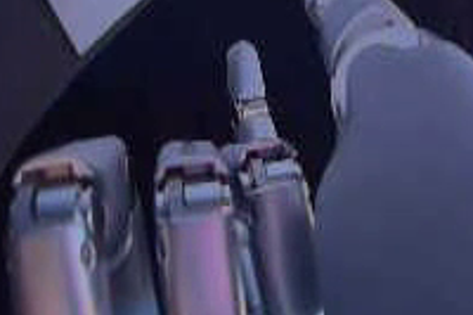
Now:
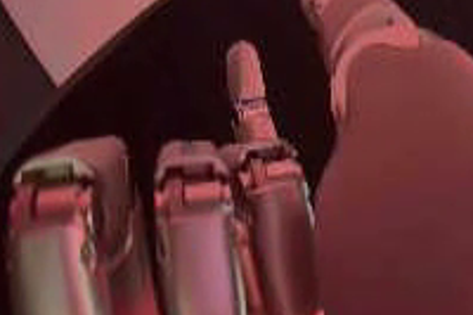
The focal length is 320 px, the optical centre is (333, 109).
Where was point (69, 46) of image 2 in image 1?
[93, 13]
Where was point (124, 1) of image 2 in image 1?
out of view
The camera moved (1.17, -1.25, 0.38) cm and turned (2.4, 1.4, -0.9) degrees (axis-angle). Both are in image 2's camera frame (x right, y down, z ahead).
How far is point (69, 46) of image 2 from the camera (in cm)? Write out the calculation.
Match in image 1: (93, 13)
Lens distortion: too large to triangulate
Estimated depth ~ 16.6 cm
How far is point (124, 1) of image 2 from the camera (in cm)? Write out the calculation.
Match in image 1: out of view, so can't triangulate
Estimated depth ~ 19.3 cm
